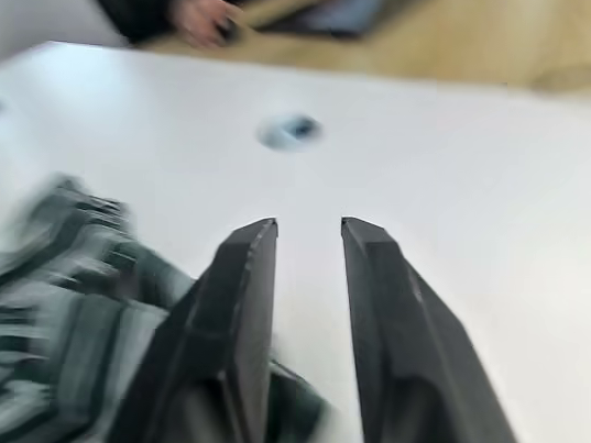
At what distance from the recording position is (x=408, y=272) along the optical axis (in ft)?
0.226

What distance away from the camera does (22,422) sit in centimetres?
16.2

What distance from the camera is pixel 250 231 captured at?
3.54 inches

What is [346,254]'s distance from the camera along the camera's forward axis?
8.9 cm

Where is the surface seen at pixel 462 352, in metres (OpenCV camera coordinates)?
(0.030, 0.023, 0.059)

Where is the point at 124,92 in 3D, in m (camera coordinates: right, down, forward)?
(-0.250, -0.189, 0.495)

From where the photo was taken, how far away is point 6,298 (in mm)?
222

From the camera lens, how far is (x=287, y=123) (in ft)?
1.145

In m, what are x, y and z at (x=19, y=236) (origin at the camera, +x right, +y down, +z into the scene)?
(-0.214, 0.012, 0.262)

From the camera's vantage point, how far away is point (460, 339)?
6.0 cm

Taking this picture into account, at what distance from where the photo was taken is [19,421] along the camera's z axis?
16.4 cm

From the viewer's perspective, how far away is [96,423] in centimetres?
15.3
